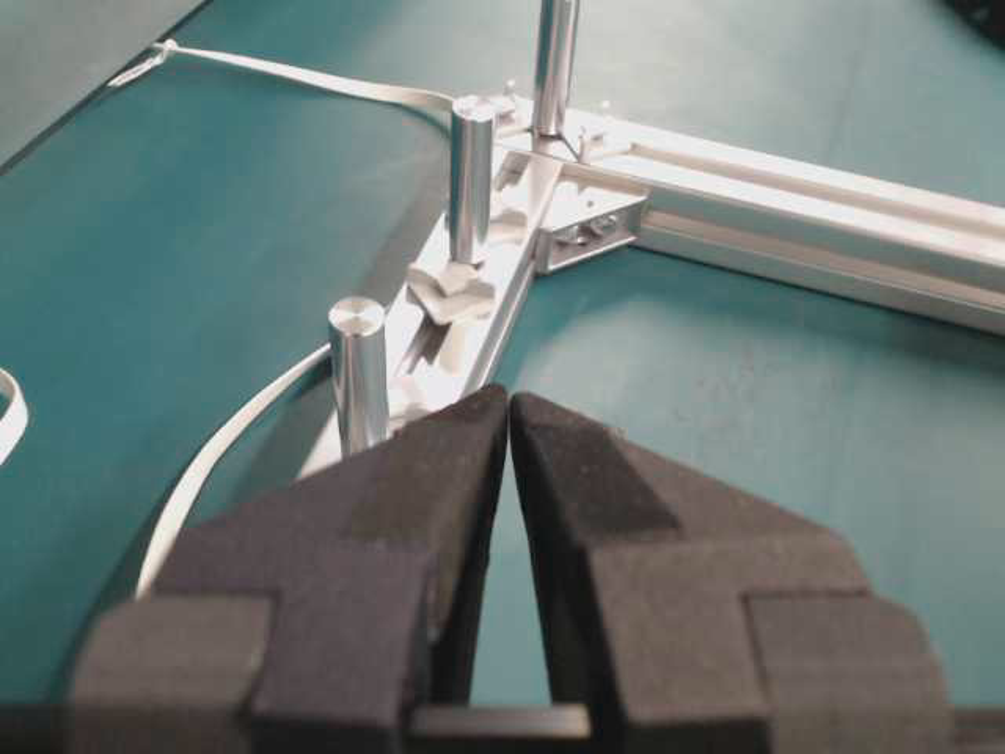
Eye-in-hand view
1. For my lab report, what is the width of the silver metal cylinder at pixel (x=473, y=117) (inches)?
0.4 inches
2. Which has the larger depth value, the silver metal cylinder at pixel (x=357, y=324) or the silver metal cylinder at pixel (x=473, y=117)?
the silver metal cylinder at pixel (x=473, y=117)
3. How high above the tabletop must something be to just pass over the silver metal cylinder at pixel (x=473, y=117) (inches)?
3.2 inches
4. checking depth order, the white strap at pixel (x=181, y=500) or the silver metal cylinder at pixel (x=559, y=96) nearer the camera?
the white strap
